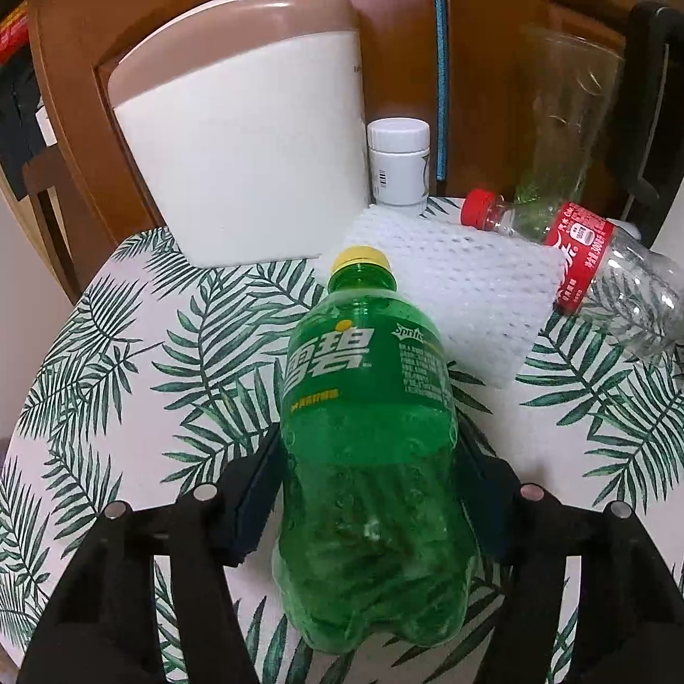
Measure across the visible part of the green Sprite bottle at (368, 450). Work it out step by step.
True size ~ 5.2 cm
Edges: (284, 447), (456, 455)
Size in the image = sqrt((456 - 284)**2 + (455 - 447)**2) = 172 px
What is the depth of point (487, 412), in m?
0.137
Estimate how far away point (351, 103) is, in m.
0.141
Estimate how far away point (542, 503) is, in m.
0.065
